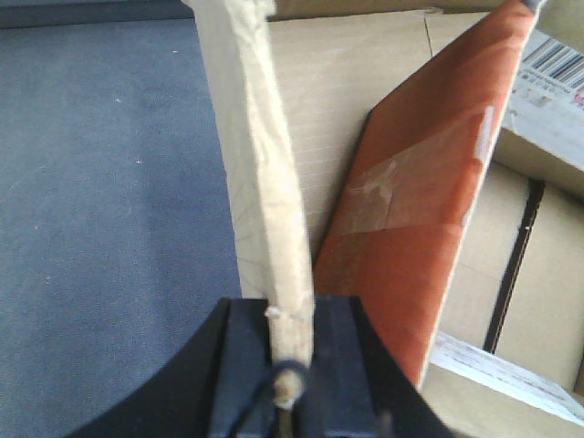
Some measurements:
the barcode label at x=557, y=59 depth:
264 mm
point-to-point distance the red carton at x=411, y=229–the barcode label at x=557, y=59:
169 mm
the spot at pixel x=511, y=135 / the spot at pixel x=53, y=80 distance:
655 mm
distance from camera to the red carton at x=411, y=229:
175 mm
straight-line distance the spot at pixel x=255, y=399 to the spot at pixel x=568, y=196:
320 mm
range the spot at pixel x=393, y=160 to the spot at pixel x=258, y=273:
126 mm
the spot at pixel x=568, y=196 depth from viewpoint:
321 mm
